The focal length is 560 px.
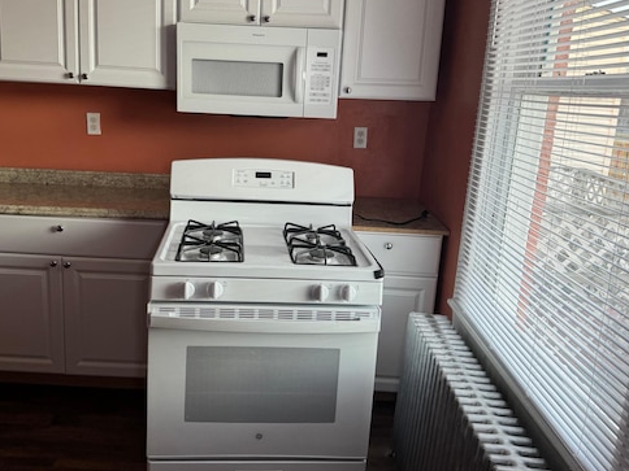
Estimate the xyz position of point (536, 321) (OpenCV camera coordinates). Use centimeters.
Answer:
(58, 22, 152)

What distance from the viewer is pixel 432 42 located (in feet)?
7.80

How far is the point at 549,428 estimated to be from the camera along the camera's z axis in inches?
54.8

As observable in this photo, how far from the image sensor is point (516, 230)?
171 cm

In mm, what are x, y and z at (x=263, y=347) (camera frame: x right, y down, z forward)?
(-158, 339, 1721)

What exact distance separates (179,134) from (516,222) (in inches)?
65.9

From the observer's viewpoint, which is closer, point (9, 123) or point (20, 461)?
point (20, 461)

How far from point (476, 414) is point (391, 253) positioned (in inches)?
38.6

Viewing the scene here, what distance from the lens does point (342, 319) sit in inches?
67.8

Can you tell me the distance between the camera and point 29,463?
2.04 meters

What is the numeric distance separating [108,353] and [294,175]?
1.13 meters

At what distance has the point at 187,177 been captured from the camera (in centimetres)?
216

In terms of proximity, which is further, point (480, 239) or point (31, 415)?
point (31, 415)

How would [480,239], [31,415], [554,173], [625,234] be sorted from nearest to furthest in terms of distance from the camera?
[625,234]
[554,173]
[480,239]
[31,415]

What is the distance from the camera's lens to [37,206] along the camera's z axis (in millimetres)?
2225

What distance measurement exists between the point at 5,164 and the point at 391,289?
1963mm

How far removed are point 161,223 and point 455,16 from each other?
153cm

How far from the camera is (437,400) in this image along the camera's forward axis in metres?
1.71

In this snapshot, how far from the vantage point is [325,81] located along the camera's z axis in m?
2.32

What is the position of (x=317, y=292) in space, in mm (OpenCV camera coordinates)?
(8, 172, 1711)

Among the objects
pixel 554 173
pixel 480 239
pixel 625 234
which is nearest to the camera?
pixel 625 234

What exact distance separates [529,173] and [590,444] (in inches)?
29.5

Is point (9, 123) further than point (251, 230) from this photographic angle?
Yes
